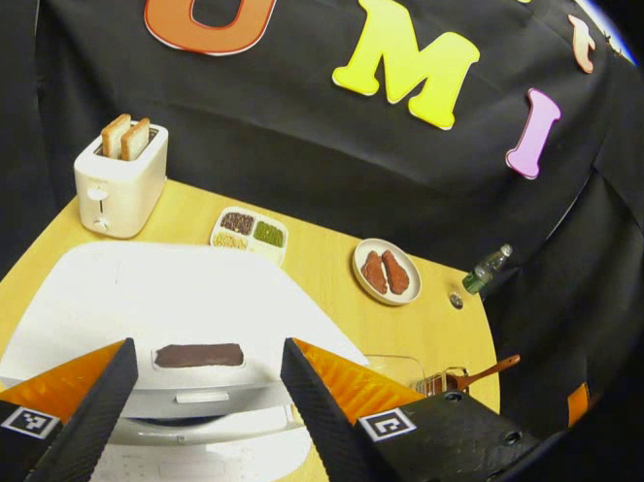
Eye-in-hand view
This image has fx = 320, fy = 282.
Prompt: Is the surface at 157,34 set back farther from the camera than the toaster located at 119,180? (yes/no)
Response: yes

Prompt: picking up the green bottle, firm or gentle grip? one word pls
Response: Gentle

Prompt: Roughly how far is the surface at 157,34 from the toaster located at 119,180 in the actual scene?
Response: ~401mm

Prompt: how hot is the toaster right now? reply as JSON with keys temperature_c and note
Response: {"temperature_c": null, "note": "can't tell the temperature from a photo"}

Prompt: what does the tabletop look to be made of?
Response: It looks like light-coloured wood or a wood-effect laminate.

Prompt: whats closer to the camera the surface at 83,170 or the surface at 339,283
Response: the surface at 83,170

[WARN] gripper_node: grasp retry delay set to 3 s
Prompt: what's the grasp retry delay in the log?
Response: 3 s

